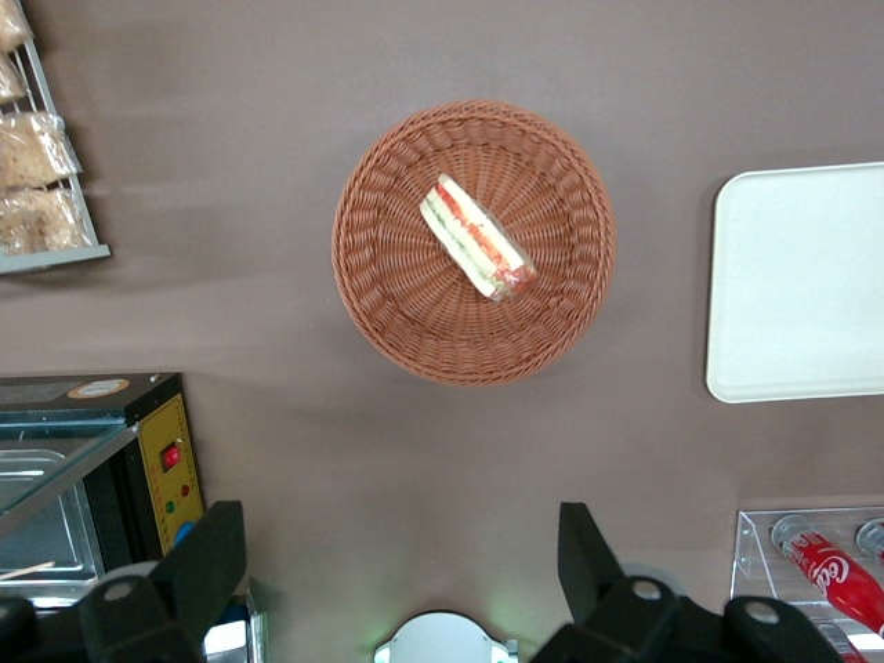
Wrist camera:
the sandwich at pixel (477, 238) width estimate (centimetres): 6
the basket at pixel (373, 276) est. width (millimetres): 290
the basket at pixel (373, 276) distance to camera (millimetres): 597
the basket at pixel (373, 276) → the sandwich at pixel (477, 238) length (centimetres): 15
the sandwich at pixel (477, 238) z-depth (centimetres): 50
